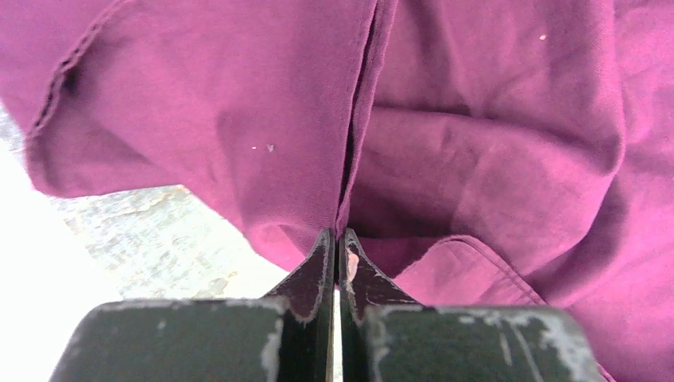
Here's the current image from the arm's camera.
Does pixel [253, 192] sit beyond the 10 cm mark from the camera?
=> yes
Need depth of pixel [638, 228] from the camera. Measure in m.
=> It's roughly 0.209 m from the lens.
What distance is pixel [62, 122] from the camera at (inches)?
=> Looks like 8.8 in.
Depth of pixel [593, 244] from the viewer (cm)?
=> The camera is 21.9 cm from pixel [593, 244].
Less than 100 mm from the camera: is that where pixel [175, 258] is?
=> no
